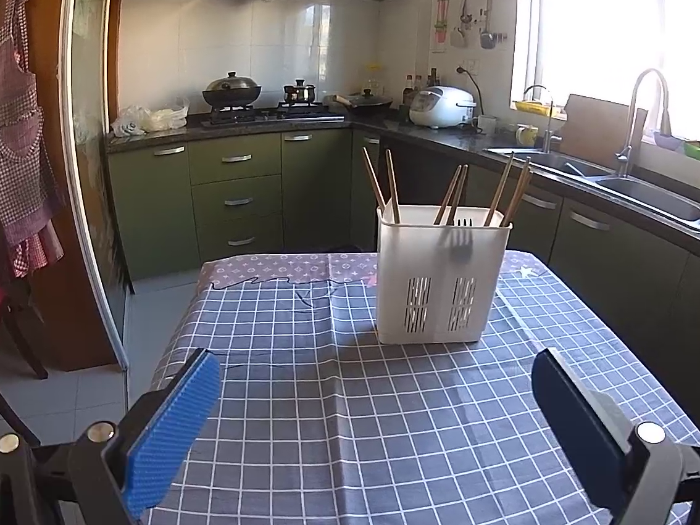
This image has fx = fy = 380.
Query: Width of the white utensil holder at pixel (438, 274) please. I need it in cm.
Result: 13.5 centimetres
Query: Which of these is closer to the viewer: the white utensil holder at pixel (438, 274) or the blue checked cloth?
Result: the blue checked cloth
